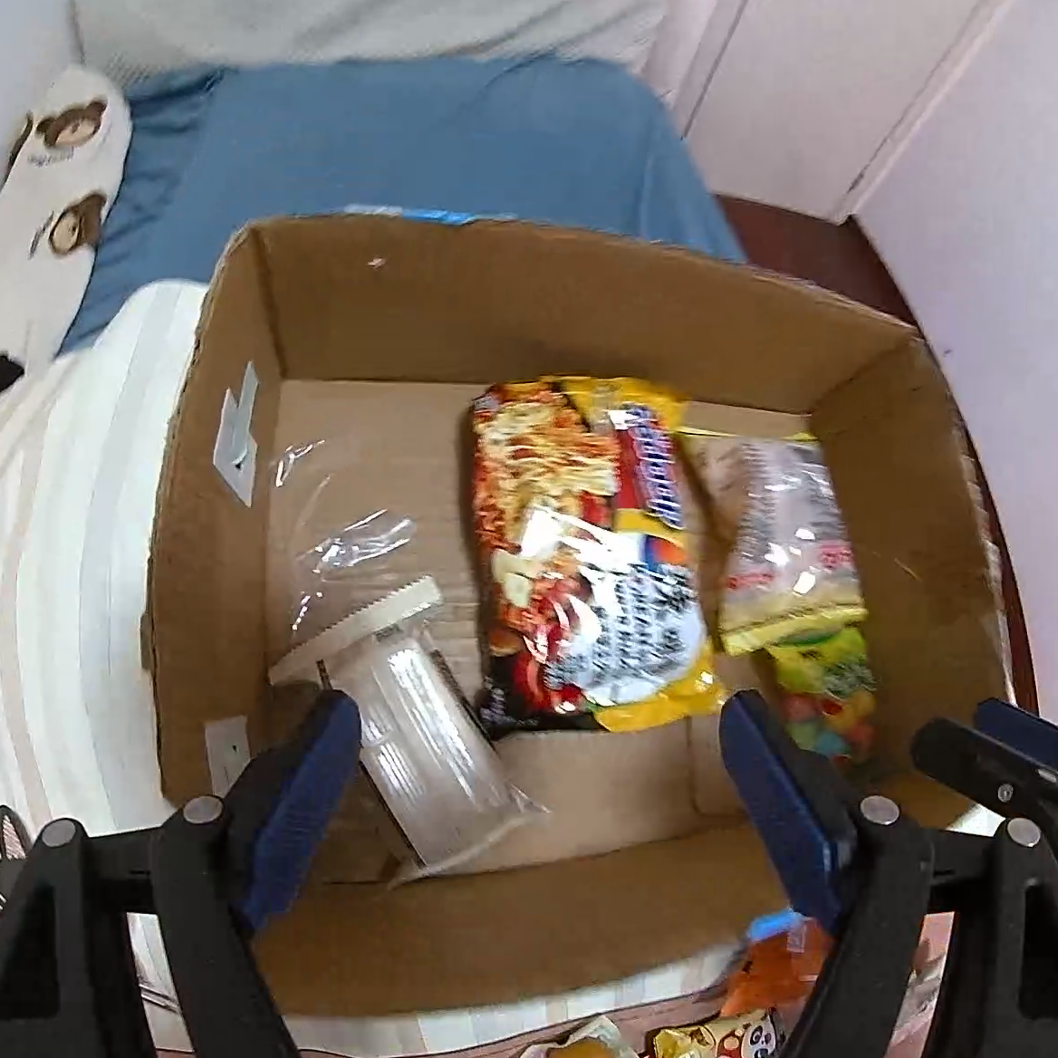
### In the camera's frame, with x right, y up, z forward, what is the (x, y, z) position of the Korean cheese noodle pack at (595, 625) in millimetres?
25, -35, 232

